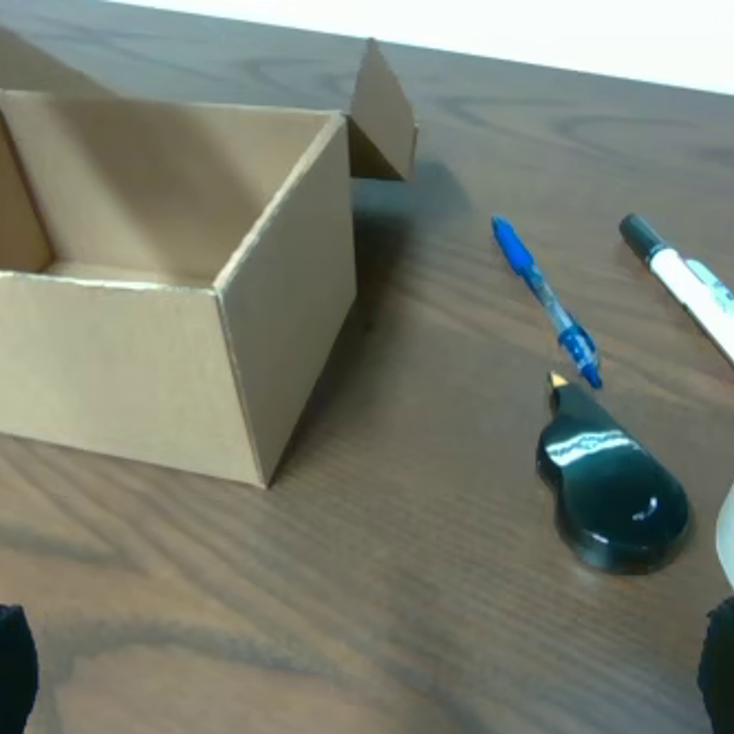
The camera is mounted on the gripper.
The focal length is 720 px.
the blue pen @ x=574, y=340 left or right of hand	right
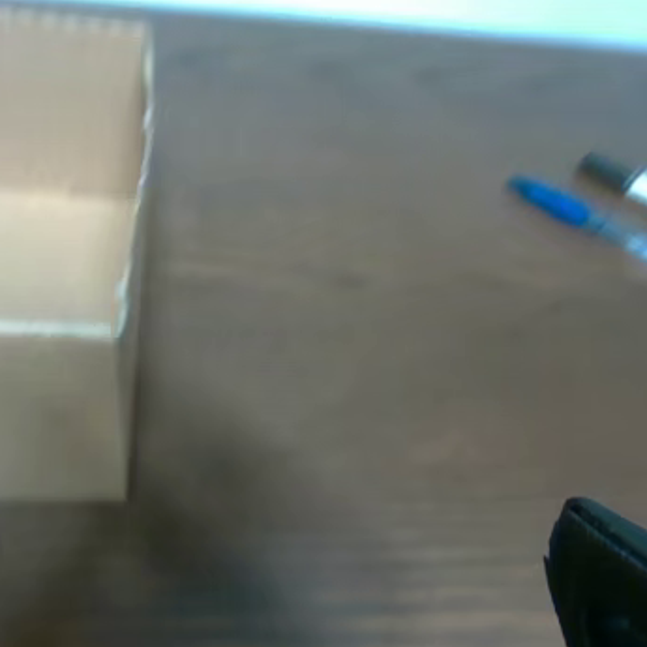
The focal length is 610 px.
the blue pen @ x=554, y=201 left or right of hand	right
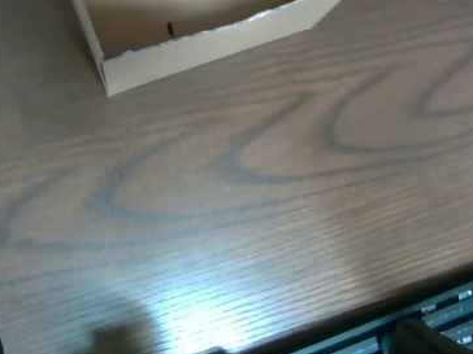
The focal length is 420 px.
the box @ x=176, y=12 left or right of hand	left
